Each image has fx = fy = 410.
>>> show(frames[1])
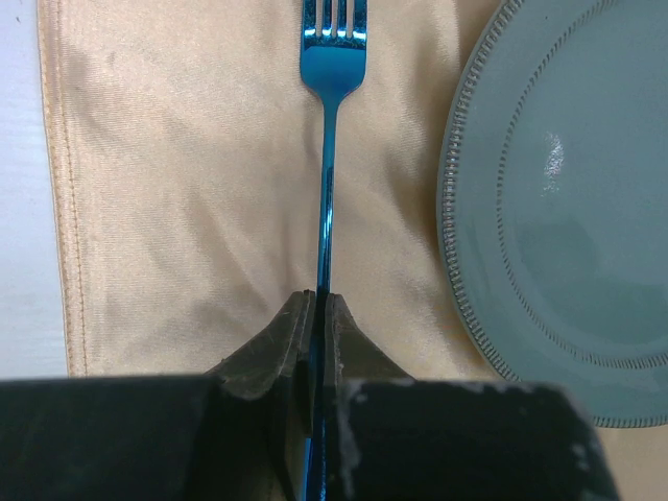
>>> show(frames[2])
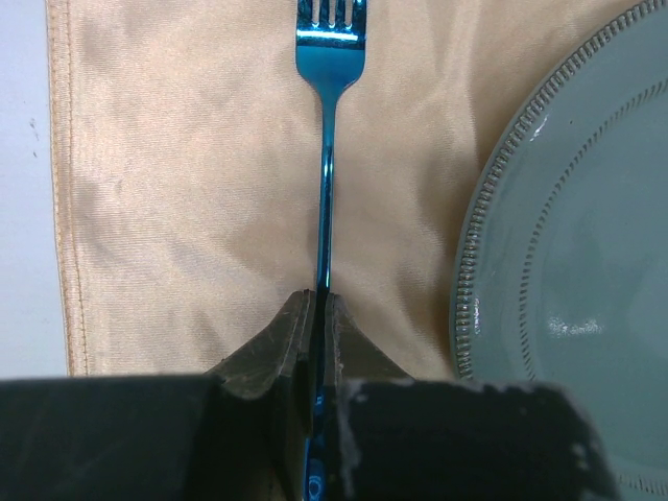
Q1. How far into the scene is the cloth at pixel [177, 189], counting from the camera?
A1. 14.2 cm

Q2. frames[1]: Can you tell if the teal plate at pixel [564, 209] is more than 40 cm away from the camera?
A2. No

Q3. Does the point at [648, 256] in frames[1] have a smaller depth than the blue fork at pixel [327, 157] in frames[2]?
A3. No

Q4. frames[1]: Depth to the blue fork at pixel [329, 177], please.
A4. 14.7 cm

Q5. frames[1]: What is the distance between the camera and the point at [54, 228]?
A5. 14.3 cm

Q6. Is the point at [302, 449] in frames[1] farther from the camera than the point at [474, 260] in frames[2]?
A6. No

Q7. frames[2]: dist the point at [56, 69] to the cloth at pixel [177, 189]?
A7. 5.5 cm

